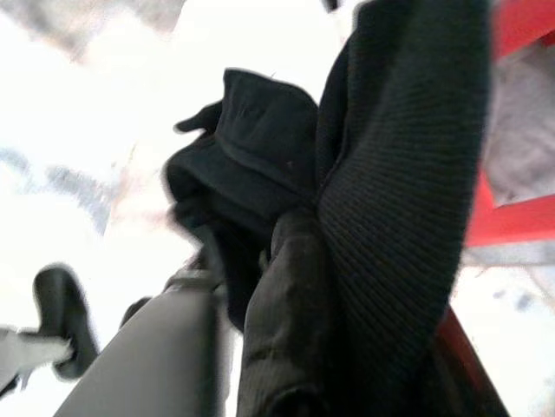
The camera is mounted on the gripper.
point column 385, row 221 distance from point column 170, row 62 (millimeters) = 664
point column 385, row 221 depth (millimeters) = 60
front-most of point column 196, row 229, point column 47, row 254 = point column 196, row 229
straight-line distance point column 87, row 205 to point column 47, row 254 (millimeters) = 107
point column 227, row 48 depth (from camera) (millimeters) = 639
